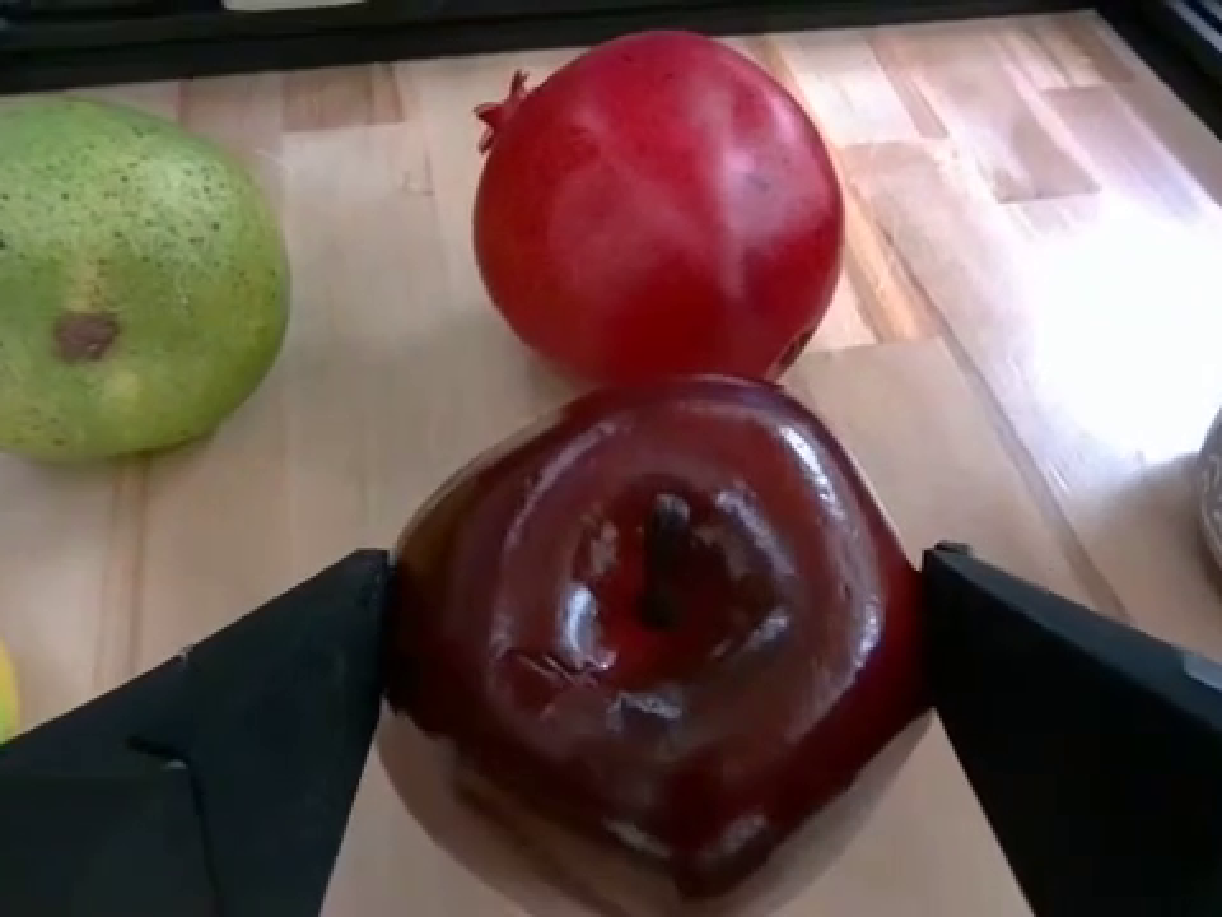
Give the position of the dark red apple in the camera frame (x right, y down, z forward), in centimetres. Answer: 0.7, 1.7, 9.5
